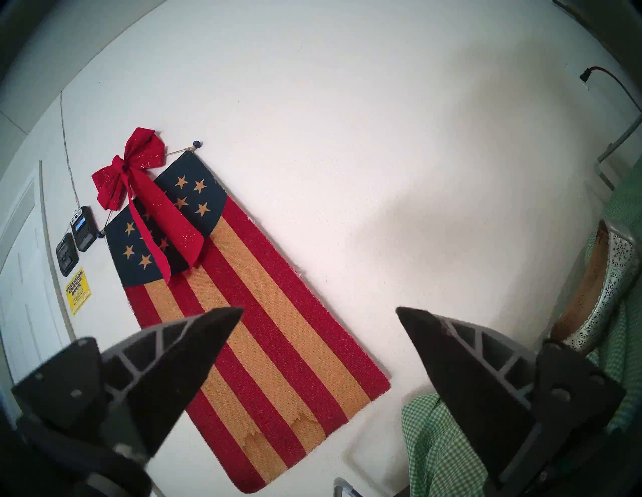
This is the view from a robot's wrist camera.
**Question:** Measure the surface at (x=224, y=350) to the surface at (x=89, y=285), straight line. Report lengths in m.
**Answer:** The 3D distance between the surface at (x=224, y=350) and the surface at (x=89, y=285) comes to 0.452 meters.

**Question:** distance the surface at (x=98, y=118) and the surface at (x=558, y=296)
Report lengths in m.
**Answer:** The distance separating the surface at (x=98, y=118) and the surface at (x=558, y=296) is roughly 1.495 meters.

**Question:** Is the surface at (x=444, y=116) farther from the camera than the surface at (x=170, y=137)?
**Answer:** nope

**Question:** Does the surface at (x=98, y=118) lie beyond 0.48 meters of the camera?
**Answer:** yep

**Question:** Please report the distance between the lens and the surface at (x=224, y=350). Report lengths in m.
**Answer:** Relative to the camera, the surface at (x=224, y=350) sits at a depth of 0.456 meters.

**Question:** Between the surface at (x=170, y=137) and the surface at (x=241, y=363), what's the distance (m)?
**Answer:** Measured point to point, the surface at (x=170, y=137) and the surface at (x=241, y=363) are 0.634 meters apart.

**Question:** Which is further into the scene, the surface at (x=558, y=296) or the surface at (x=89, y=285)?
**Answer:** Of the surface at (x=558, y=296) and the surface at (x=89, y=285), the more distant from the viewpoint is the surface at (x=89, y=285).

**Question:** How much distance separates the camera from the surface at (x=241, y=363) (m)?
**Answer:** Looking through the camera, the surface at (x=241, y=363) is about 0.446 meters away.

